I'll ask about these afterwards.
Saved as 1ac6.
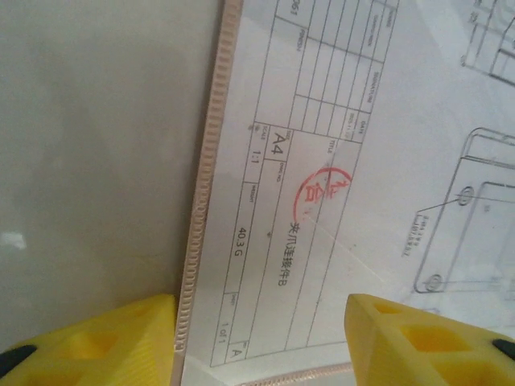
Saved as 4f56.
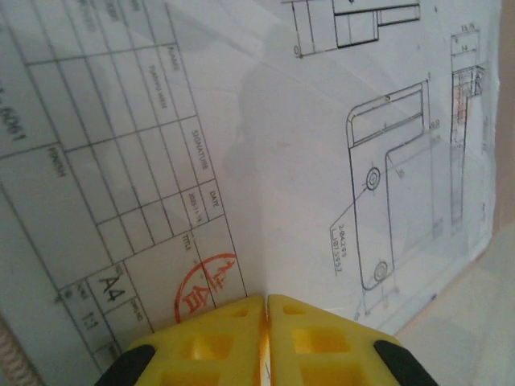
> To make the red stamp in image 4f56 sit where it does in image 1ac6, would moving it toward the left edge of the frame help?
No
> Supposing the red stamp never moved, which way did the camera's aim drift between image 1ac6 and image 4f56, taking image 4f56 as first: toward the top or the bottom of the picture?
The bottom
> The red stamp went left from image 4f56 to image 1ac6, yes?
No
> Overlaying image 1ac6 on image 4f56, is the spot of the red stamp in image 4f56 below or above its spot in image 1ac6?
Below
